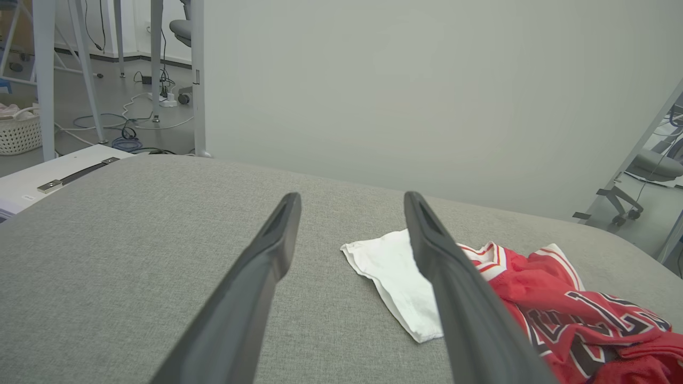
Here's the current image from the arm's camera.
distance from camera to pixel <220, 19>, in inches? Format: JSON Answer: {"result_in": 22.3}
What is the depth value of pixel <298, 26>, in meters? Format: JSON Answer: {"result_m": 0.571}
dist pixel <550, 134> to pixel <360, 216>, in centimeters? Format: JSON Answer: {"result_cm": 63.9}
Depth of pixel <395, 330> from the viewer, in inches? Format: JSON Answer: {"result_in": 9.4}
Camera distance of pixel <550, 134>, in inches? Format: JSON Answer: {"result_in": 26.9}
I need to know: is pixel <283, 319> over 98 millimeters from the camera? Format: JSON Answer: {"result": true}
